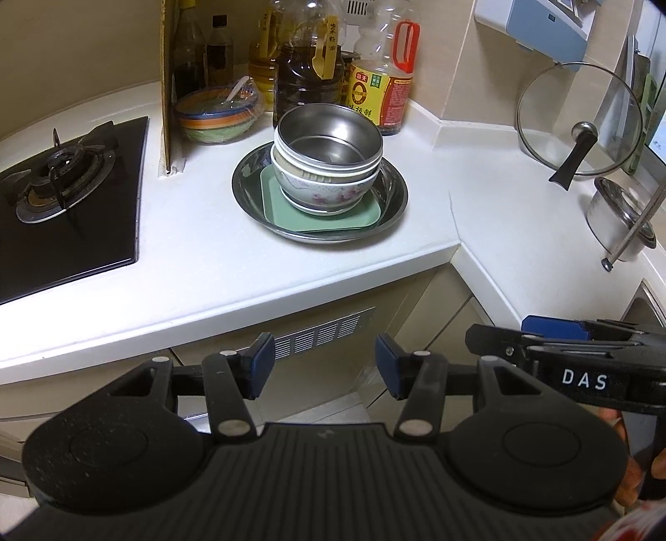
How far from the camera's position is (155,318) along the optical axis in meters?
0.260

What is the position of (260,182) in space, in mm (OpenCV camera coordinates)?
(-82, -103, 376)

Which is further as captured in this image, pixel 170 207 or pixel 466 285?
pixel 466 285

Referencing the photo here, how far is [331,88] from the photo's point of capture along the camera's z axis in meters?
0.415

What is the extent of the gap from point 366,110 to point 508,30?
28.5cm

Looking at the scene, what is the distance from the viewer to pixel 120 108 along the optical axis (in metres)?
0.525

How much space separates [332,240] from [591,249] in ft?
1.636

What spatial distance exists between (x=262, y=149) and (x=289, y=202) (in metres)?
0.094

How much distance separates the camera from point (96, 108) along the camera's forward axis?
0.491 m

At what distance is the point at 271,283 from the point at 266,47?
0.437 m

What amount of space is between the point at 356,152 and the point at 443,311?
0.283m

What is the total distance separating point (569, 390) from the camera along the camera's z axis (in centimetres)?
10.4

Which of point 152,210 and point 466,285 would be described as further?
point 466,285

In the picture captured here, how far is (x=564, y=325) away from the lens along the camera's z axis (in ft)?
0.570

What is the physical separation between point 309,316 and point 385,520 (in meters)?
0.363

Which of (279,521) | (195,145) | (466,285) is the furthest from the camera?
(195,145)

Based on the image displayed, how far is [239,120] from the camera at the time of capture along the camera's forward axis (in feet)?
1.407

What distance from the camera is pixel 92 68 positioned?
42.8 centimetres

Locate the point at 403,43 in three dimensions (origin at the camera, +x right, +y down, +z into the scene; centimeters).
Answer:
(12.9, -36.4, 40.3)

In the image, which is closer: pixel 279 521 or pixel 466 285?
pixel 279 521

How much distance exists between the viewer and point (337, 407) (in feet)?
3.248

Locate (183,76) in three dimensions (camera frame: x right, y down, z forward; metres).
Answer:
(-0.271, -0.360, 0.469)

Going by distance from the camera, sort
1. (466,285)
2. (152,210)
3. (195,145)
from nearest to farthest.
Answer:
(152,210) → (466,285) → (195,145)
